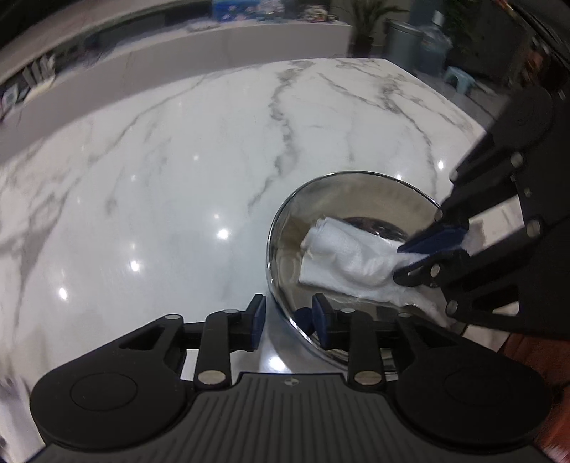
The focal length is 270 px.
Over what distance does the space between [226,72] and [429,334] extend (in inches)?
19.30

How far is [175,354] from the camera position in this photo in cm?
7.5

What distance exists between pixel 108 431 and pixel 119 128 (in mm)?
389

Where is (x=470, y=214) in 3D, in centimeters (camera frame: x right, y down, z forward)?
(10.0, -1.3, 12.3)

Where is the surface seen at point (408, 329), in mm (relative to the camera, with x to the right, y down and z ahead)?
(40, 31, 81)

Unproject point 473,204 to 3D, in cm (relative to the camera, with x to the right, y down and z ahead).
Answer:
(9.7, -1.8, 11.6)

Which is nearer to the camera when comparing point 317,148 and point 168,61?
point 317,148

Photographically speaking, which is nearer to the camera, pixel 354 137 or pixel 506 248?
pixel 506 248

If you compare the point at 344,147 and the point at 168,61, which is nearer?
the point at 344,147

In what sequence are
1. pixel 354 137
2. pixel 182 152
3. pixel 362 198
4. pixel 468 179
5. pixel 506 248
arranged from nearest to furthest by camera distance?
1. pixel 506 248
2. pixel 468 179
3. pixel 362 198
4. pixel 182 152
5. pixel 354 137

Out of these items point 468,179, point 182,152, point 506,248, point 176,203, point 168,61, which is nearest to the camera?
point 506,248

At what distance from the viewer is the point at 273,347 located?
16.9 cm

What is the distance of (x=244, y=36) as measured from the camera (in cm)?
101.6

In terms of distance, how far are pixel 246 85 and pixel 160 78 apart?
99.2 cm

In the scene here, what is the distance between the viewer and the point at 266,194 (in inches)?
9.58

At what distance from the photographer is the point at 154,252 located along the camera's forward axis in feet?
0.663

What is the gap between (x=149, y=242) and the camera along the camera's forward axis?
0.207m

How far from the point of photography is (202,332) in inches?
3.42

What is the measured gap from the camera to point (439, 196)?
26.3 cm

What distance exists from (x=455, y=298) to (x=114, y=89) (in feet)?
4.683

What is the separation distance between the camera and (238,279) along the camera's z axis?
196 millimetres

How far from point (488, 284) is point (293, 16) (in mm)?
1616

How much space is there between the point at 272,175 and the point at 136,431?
9.57 inches
